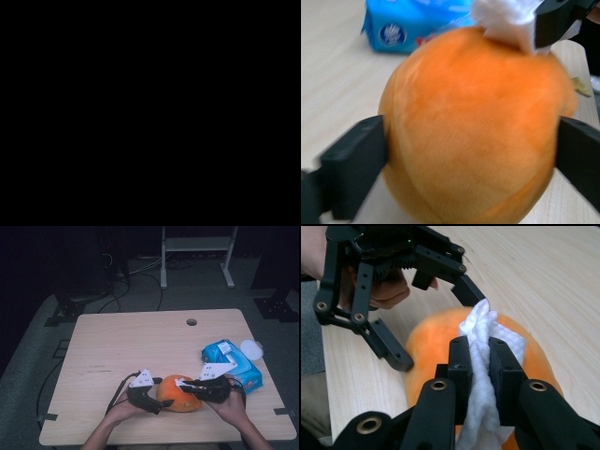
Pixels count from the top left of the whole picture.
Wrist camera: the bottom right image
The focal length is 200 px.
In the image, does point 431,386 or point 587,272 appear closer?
point 431,386

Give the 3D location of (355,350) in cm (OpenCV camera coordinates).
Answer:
(-11.9, 1.6, 25.8)

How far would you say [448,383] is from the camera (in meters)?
0.069

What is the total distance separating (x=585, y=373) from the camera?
0.229 meters

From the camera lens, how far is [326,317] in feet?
0.438

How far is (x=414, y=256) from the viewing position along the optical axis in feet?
0.568

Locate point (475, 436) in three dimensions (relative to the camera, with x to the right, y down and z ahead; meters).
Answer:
(0.009, 0.035, 0.071)

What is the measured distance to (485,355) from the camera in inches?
3.58

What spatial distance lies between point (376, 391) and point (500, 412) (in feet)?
0.598

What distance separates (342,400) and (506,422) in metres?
0.200

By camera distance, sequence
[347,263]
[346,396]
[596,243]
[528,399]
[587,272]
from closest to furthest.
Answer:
[528,399] < [347,263] < [346,396] < [587,272] < [596,243]

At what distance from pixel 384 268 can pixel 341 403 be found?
0.485ft

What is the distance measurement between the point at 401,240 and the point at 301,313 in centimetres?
142.9

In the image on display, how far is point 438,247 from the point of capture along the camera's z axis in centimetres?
18.8

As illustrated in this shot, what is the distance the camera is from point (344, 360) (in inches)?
9.77

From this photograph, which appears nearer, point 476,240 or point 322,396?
point 322,396

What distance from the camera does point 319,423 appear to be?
288mm
